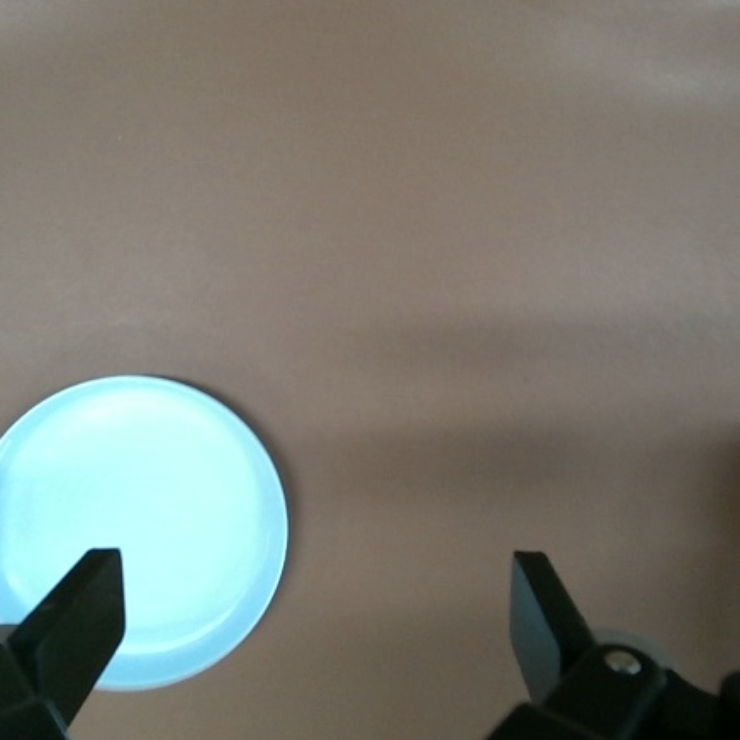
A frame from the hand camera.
[request] By how much, and which way, is the blue plate at column 133, row 464 off to the side of the gripper? In cm, please. Round it.
[reply] left: 13 centimeters
[request] remaining TCP advance to the blue plate at column 133, row 464? In cm, please. Round it.
[reply] roughly 23 centimeters
